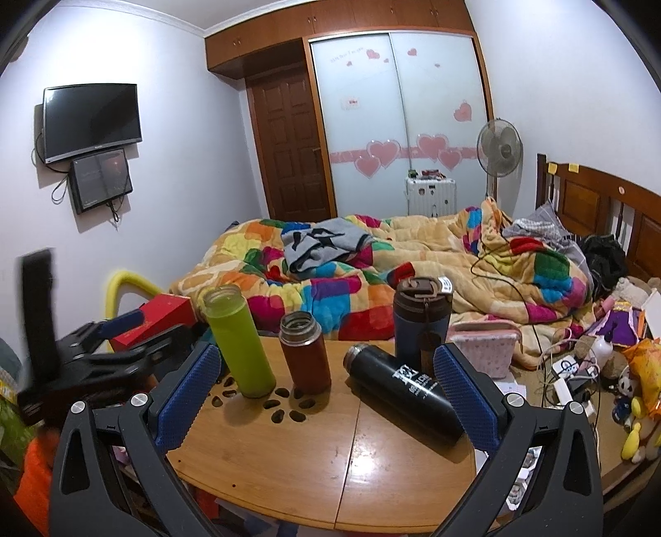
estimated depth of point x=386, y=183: 2091 millimetres
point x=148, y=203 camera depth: 1341 millimetres
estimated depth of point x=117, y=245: 1117 millimetres
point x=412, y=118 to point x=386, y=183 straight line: 634 millimetres
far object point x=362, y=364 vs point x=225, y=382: Point x=225, y=382
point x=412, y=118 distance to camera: 1765 millimetres
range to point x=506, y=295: 619 millimetres
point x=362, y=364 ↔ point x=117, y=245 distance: 1501 millimetres
